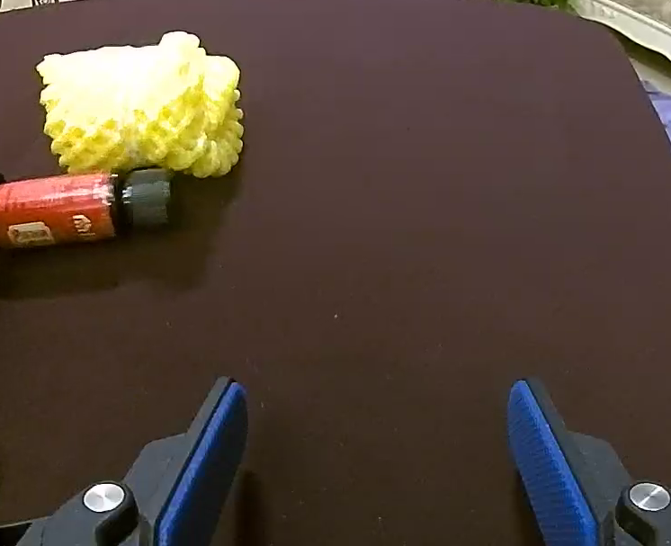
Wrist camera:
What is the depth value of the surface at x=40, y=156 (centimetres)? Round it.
22 centimetres
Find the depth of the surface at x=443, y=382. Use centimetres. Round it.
14 centimetres
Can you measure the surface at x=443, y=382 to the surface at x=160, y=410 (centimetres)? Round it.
7 centimetres
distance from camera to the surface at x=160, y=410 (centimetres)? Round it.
14 centimetres
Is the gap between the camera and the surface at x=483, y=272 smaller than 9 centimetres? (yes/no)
no
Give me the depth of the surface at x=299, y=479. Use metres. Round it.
0.13 metres
